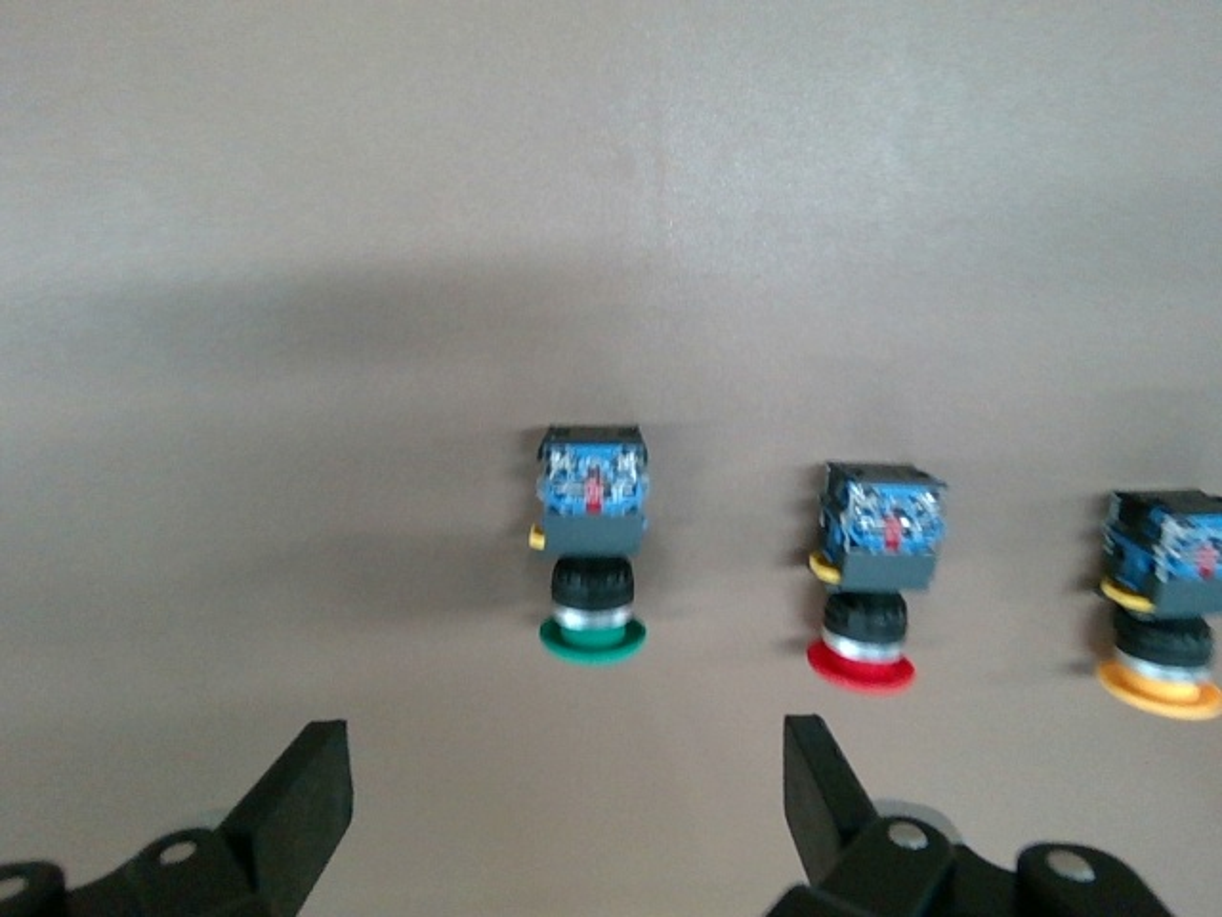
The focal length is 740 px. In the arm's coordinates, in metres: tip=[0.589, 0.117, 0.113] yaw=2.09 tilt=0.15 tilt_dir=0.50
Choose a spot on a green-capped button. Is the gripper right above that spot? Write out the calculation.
Green-capped button: at (594, 554)
Spot straight below the gripper: (581, 568)
Offset right in the image: about 0.004 m
Offset up in the image: about 0.003 m
Image right, in the arm's axes = (cos(yaw), sin(yaw)) = (cos(2.09), sin(2.09)) = (-0.496, 0.868)
Image up, in the arm's axes = (-sin(yaw), cos(yaw)) = (-0.868, -0.496)
Move = offset right * image right + offset up * image up = 0.004 * (-0.496, 0.868) + 0.003 * (-0.868, -0.496) = (-0.005, 0.002) m
New position = tip + move = (0.589, 0.117) + (-0.005, 0.002) = (0.584, 0.119) m
Length of the move = sqrt((-0.005)^2 + 0.002^2) = 0.005 m
Lined up (within 0.02 m)? 0.005 < 0.02, so yes
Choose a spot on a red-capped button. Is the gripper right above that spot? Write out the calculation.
Red-capped button: at (867, 574)
Spot straight below the gripper: (581, 568)
Offset right in the image: about 0.097 m
Offset up in the image: about -0.004 m
Image right, in the arm's axes = (cos(yaw), sin(yaw)) = (cos(2.09), sin(2.09)) = (-0.496, 0.868)
Image up, in the arm's axes = (-sin(yaw), cos(yaw)) = (-0.868, -0.496)
Move = offset right * image right + offset up * image up = 0.097 * (-0.496, 0.868) + (-0.004) * (-0.868, -0.496) = (-0.045, 0.086) m
New position = tip + move = (0.589, 0.117) + (-0.045, 0.086) = (0.544, 0.203) m
Length of the move = sqrt((-0.045)^2 + 0.086^2) = 0.097 m
Lined up (within 0.02 m)? 0.097 >= 0.02, so no
